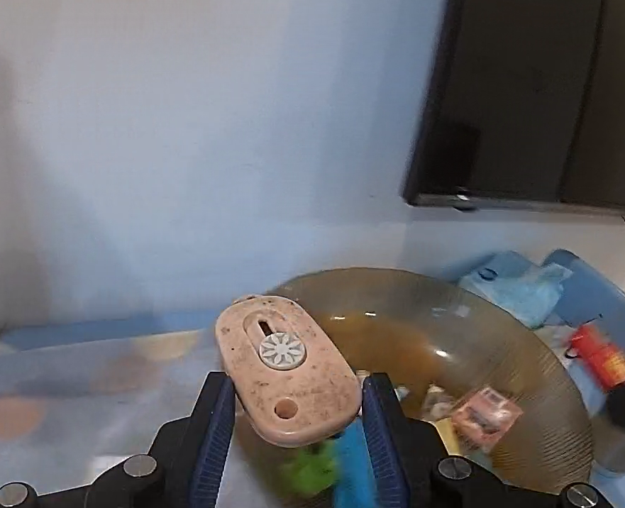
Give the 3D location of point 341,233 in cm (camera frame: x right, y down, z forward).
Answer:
(2.8, -2.0, 42.3)

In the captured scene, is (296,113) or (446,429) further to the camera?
(296,113)

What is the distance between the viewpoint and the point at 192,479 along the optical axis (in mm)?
75

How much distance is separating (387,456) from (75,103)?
0.299 meters

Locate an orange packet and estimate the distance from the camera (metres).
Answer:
[484, 412], 0.295 metres

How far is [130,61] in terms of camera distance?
0.878 feet

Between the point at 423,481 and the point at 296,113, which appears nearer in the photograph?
the point at 423,481

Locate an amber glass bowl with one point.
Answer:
(547, 380)

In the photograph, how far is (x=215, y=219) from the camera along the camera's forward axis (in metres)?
0.360

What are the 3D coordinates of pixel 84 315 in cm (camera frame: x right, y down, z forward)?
(-20.5, 5.4, 35.1)

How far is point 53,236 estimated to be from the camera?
1.001ft

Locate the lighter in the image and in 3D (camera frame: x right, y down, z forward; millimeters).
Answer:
[601,360], at (120, 42, 147)

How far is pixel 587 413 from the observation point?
0.846ft

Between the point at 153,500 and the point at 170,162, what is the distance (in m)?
0.289

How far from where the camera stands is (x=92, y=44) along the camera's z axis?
249 millimetres

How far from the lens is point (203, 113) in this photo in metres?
0.311

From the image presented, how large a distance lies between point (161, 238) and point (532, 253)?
0.505 m

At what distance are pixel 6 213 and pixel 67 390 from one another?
0.476ft

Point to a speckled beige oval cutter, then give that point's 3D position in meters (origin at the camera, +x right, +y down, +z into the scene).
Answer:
[281, 365], at (-0.010, 0.035, 0.133)

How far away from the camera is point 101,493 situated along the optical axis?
6.3cm
